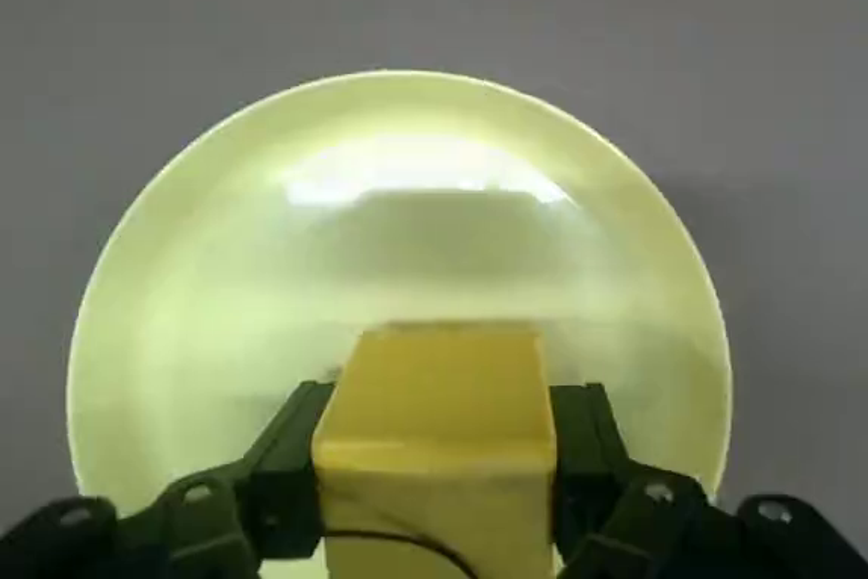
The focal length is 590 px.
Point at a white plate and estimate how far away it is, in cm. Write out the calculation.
Location: (357, 201)
Opposite edges: (83, 298), (706, 275)
Apparent size = √((706 - 83)² + (298 - 275)²) = 623 px
True size ≈ 17.2 cm
Distance = focal length × true size / apparent size = 590 × 17.2 / 623 = 16.3 cm
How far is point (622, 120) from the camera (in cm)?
18.2
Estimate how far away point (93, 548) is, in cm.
8.7
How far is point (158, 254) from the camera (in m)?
0.165
